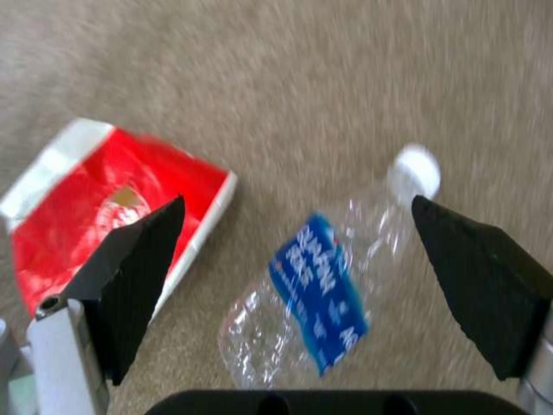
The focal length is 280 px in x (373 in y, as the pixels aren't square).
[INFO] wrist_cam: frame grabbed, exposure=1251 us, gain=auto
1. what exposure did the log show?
1251 us
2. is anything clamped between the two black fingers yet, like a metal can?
No, there's no metal can between the fingers.
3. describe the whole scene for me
A clear plastic bottle with a blue label and a red and white packet are lying on a brownish carpet-like surface. Two black gripper fingers reach in from the left and right edges. The image is a bit blurry.
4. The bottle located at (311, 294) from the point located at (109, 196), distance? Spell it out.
sixteen centimetres
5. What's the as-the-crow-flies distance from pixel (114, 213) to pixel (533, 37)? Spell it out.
thirty-six centimetres
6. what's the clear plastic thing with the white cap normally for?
Holding drinking water
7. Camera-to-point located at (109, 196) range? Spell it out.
twenty-one centimetres
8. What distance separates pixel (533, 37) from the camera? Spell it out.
twenty-four centimetres
